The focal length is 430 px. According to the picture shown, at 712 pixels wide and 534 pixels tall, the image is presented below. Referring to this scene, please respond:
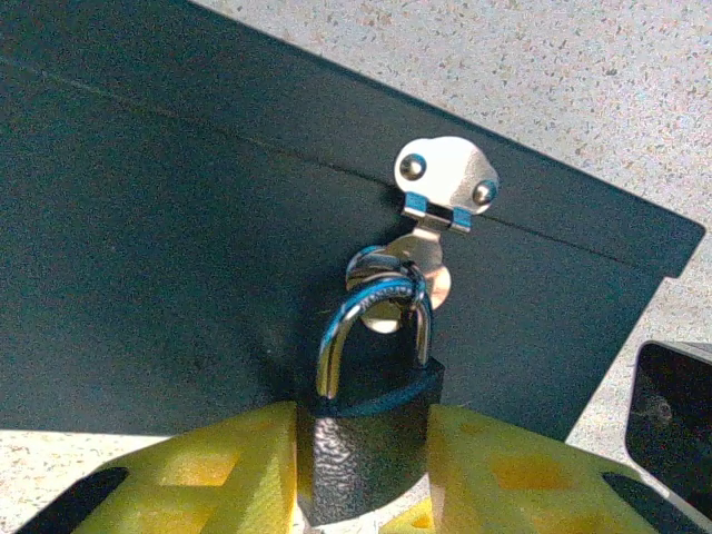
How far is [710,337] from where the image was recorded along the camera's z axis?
0.36 m

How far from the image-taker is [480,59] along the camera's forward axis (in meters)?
0.21

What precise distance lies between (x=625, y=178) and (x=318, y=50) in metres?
0.20

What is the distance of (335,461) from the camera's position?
0.259ft

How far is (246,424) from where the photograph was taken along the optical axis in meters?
0.08

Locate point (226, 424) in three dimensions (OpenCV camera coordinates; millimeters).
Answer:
(-23, 28, 78)

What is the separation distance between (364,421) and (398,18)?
17.7cm

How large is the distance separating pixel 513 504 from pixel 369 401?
31mm

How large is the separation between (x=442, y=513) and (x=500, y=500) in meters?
0.02

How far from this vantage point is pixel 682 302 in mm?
332

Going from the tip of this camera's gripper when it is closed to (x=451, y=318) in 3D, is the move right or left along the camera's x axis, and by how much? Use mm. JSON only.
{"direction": "right", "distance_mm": 25}

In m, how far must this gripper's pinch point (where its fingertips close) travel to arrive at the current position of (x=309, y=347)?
0.02

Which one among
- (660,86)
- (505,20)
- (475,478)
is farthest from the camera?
(660,86)

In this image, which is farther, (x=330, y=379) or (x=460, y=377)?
(x=460, y=377)

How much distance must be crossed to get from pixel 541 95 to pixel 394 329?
19.0 cm

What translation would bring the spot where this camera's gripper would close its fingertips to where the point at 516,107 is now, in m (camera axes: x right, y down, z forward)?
(0.082, -0.117, 0.131)

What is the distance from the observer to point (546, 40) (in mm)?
216

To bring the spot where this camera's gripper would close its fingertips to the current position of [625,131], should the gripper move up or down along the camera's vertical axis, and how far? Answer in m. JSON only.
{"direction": "up", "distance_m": 0.114}

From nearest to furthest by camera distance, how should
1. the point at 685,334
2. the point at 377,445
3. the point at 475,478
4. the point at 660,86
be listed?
1. the point at 475,478
2. the point at 377,445
3. the point at 660,86
4. the point at 685,334

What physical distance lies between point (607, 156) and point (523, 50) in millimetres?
89

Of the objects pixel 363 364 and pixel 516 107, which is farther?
pixel 516 107

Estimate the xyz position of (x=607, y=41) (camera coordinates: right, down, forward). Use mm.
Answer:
(134, -120, 228)

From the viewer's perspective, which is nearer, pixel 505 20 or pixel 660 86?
pixel 505 20

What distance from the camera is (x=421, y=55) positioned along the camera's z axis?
7.81 inches

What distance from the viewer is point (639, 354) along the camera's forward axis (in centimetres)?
14.1

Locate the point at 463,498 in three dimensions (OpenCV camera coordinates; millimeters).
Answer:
(15, 32, 60)

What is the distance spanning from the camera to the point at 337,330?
0.08 m
